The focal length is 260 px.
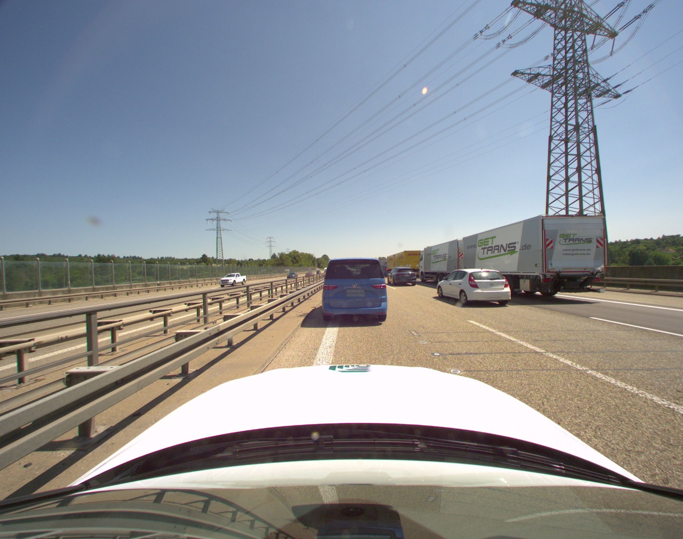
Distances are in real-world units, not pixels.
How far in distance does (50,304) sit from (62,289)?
2.17 metres

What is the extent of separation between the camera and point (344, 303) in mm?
6996

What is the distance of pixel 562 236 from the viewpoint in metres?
10.6

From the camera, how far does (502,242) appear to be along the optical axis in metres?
13.5

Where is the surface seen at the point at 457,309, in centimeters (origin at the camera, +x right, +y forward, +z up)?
(408, 939, -150)

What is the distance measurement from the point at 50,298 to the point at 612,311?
32.8m

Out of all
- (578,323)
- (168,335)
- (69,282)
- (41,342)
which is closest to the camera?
(41,342)

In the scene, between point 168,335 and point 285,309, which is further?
point 285,309

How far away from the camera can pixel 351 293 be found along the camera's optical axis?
702cm

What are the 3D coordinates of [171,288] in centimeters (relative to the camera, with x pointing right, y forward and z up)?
(-2316, 3389, -268)

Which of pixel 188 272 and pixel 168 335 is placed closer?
pixel 168 335

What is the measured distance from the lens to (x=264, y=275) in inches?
2814

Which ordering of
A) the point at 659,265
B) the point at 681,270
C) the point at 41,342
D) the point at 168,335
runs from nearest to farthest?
the point at 41,342
the point at 168,335
the point at 681,270
the point at 659,265

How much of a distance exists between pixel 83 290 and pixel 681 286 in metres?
41.6

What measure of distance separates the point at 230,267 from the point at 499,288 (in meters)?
50.8

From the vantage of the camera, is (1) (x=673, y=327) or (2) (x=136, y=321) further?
(1) (x=673, y=327)

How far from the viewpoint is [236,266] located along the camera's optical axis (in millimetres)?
53844

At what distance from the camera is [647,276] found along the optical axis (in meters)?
14.5

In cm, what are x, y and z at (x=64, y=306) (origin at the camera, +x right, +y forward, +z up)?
(-2150, 1948, -288)

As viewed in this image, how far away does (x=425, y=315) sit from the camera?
326 inches

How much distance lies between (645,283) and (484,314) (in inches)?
496

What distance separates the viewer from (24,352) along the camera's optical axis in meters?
3.60

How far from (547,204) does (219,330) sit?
61.2 metres
